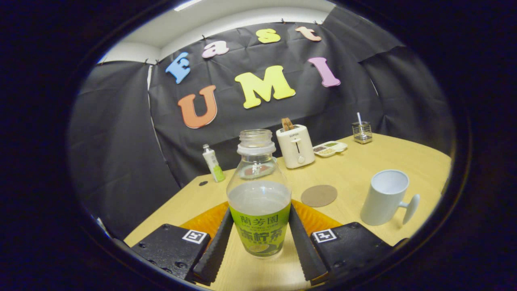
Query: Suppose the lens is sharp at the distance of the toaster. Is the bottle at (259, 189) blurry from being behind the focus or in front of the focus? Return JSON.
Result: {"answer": "in front of the focus"}
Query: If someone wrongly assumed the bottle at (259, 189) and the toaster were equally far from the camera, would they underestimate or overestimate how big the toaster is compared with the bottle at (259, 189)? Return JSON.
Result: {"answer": "underestimate"}
